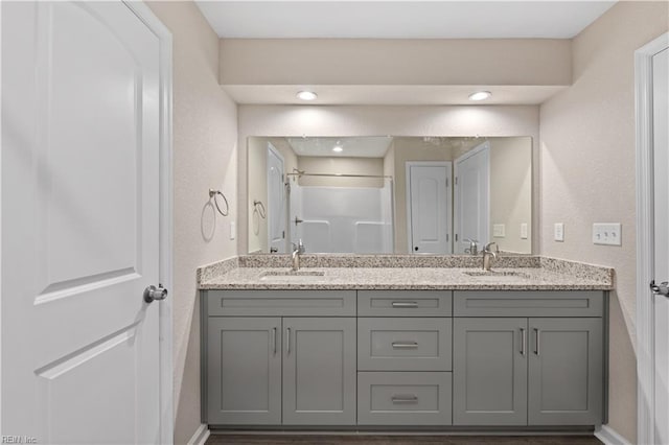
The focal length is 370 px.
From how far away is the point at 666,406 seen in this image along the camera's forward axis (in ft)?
5.54

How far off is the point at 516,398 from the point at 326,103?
2.17m

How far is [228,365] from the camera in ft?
6.60

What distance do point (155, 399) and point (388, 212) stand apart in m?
1.83

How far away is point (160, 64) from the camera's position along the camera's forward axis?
1.57 metres

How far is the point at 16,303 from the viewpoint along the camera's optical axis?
0.89 metres

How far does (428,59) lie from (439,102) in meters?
0.39

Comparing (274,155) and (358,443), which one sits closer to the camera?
(358,443)

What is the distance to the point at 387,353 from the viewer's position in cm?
202

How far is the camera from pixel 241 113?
2.66 meters

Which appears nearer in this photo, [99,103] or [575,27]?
[99,103]

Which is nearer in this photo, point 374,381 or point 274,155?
point 374,381

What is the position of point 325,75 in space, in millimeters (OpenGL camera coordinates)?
(-55, 904, -2287)

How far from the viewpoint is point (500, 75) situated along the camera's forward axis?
229 centimetres

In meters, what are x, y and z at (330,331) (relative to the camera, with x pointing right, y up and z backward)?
(-0.02, -0.59, -2.02)

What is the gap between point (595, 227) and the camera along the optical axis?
6.80ft

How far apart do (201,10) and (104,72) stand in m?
1.05

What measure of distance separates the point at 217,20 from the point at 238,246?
1.43m

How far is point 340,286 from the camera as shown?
2006 mm

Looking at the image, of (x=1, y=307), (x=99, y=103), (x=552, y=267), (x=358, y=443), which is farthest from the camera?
(x=552, y=267)

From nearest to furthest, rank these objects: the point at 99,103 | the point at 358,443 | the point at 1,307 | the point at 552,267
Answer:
the point at 1,307 < the point at 99,103 < the point at 358,443 < the point at 552,267

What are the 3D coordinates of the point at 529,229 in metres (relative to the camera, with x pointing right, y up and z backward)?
(1.39, -0.05, -2.66)

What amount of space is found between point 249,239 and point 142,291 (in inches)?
48.5
